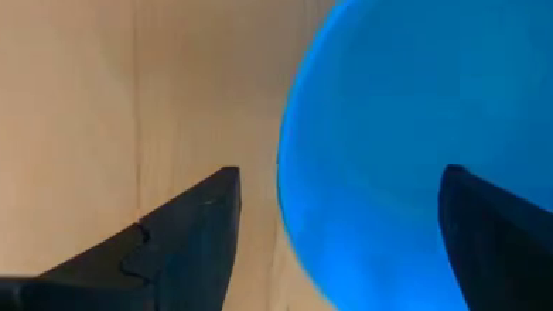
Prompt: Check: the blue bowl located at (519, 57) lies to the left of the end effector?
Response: No.

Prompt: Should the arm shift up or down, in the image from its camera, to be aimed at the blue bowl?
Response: Up.

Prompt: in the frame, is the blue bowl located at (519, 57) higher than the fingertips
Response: Yes.

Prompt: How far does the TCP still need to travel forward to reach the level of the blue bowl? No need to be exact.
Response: Around 3 cm.

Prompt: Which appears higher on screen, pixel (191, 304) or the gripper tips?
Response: The gripper tips.

